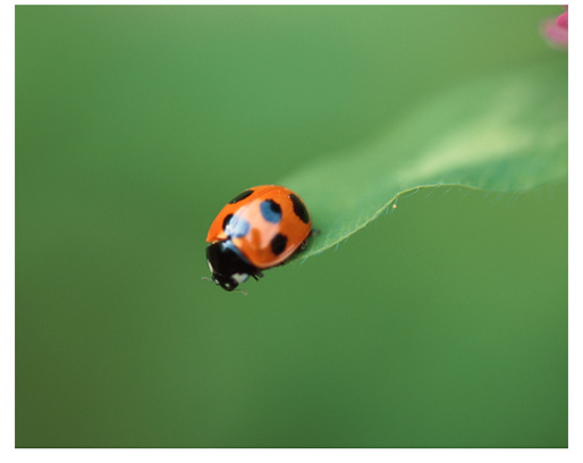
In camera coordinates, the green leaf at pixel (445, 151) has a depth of 45mm.
